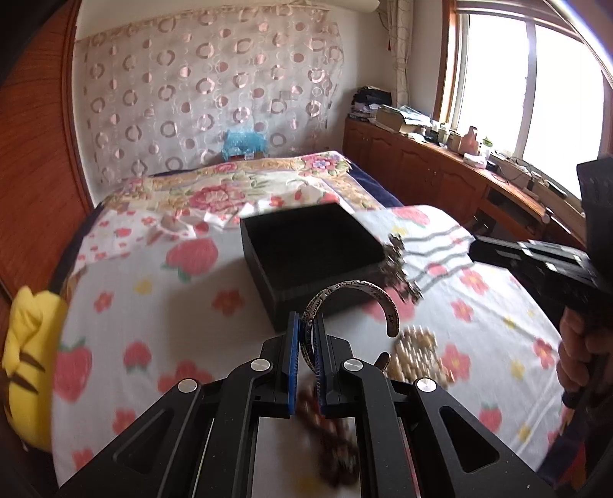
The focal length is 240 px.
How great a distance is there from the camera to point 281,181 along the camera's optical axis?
113.5 cm

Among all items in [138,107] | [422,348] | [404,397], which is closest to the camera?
[404,397]

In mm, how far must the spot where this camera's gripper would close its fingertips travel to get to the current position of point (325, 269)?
153

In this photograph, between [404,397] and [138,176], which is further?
[138,176]

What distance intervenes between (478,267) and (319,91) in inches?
80.20

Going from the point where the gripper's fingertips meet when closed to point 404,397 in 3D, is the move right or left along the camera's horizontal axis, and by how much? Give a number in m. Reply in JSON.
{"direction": "right", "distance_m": 0.034}

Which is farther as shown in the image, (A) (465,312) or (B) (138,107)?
(B) (138,107)

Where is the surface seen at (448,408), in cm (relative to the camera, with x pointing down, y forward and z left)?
(4.6, 5.2, -4.4)

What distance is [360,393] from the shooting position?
6.6 cm

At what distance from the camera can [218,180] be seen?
3.712ft

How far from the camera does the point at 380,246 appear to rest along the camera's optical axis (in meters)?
0.24

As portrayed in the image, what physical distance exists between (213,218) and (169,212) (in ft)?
0.79

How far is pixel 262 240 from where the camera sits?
0.28m

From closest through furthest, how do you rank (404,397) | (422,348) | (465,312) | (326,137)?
(404,397), (422,348), (465,312), (326,137)

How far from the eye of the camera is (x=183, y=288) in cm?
24.8

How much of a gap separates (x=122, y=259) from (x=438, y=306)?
17.24 inches

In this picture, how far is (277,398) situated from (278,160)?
140.8 centimetres

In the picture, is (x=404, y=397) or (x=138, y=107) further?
(x=138, y=107)

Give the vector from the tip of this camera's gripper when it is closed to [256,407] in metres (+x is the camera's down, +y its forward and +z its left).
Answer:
(0.014, -0.065, 0.016)

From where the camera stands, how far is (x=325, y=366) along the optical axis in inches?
3.16

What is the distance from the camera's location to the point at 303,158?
136.5 centimetres

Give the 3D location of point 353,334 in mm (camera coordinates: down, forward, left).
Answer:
(73, 221, -47)

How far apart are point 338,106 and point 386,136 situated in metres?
0.63

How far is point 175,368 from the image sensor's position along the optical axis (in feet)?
0.57

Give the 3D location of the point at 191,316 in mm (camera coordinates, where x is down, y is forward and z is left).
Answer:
(58, 221, 120)

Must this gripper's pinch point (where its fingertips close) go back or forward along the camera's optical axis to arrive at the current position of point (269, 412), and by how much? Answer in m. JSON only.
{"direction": "back", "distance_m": 0.064}

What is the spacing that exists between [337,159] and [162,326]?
53.58 inches
